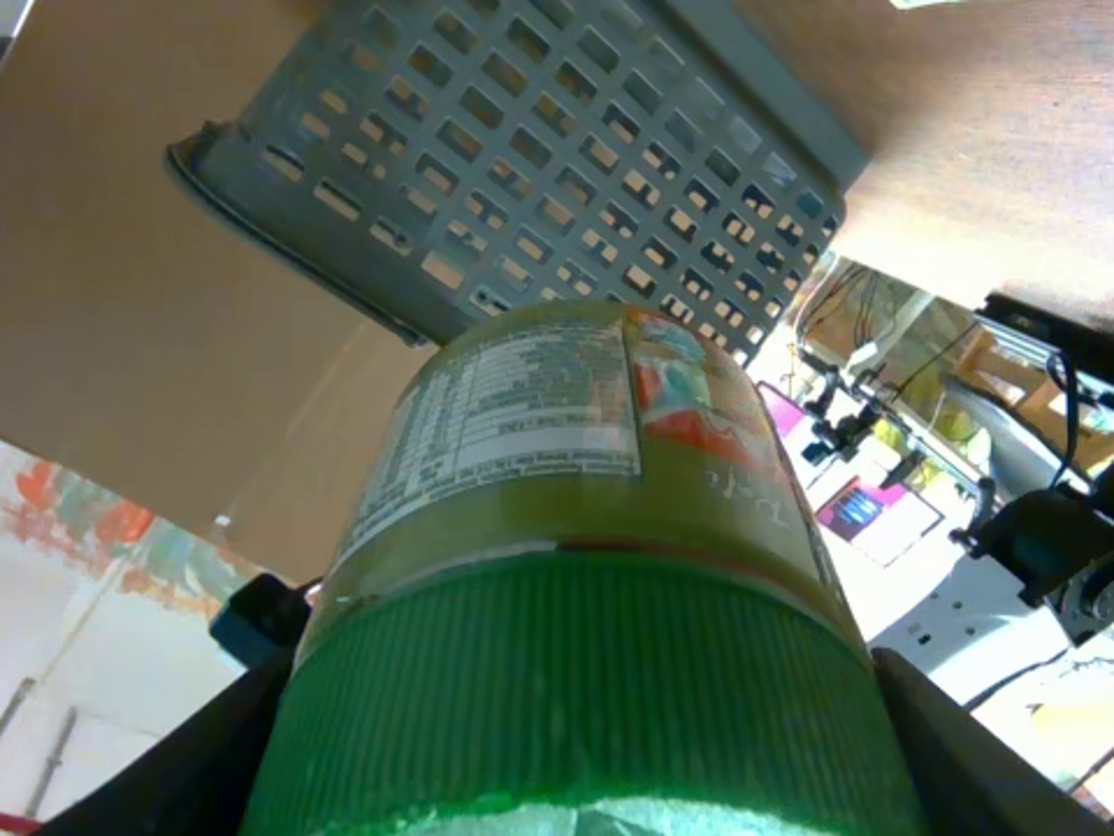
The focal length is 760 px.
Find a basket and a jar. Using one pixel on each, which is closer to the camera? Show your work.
Basket: pixel (534, 161), depth ≈ 46.4 cm
Jar: pixel (583, 442), depth ≈ 8.5 cm
Depths: 8.5 < 46.4
Closer: jar
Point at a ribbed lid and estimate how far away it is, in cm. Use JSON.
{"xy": [583, 695], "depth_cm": 6.0}
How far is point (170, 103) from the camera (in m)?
0.709
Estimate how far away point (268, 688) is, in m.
0.079
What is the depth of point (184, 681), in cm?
331.9
